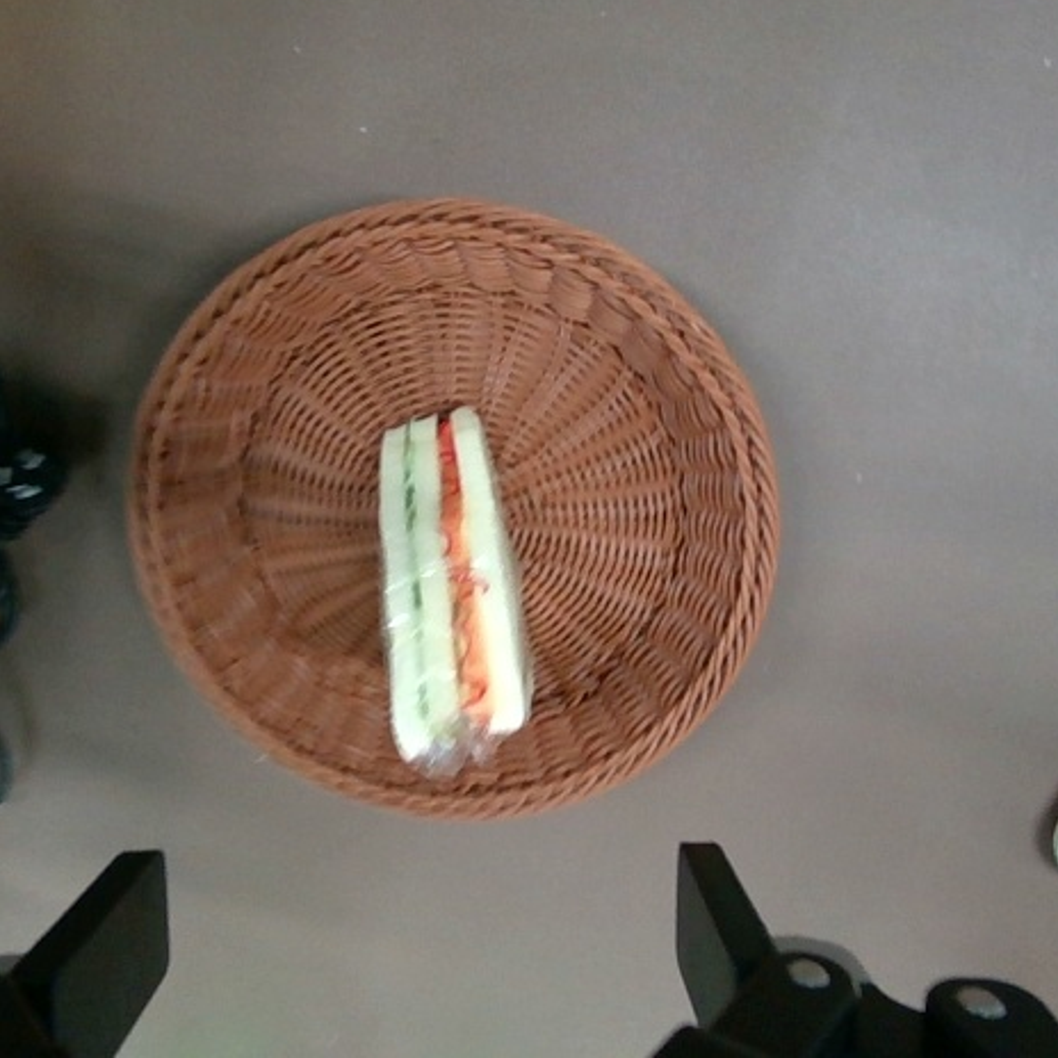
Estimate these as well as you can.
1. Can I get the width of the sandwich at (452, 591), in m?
approx. 0.06 m
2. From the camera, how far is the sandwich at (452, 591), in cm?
approx. 36 cm
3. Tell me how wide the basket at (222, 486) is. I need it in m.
approx. 0.29 m
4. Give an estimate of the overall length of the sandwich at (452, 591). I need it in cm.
approx. 15 cm
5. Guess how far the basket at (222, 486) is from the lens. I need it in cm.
approx. 42 cm
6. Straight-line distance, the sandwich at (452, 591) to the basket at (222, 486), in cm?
approx. 14 cm
